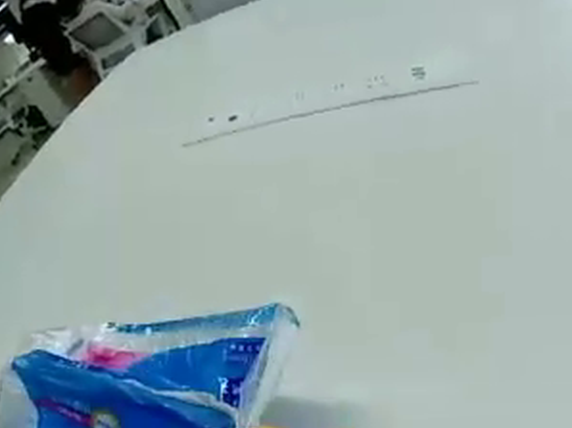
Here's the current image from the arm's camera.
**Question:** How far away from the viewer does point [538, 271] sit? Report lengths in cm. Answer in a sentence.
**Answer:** The camera sees point [538, 271] at a depth of 18.2 centimetres.

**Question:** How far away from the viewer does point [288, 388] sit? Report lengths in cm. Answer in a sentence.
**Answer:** The camera sees point [288, 388] at a depth of 18.9 centimetres.

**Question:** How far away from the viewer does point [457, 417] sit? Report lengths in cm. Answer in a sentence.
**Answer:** The camera sees point [457, 417] at a depth of 14.9 centimetres.

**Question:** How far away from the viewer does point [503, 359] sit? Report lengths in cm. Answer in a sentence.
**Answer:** The camera sees point [503, 359] at a depth of 15.9 centimetres.

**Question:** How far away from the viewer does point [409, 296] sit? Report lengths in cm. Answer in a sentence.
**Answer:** The camera sees point [409, 296] at a depth of 20.2 centimetres.

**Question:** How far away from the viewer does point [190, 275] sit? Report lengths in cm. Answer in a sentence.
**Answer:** The camera sees point [190, 275] at a depth of 27.4 centimetres.

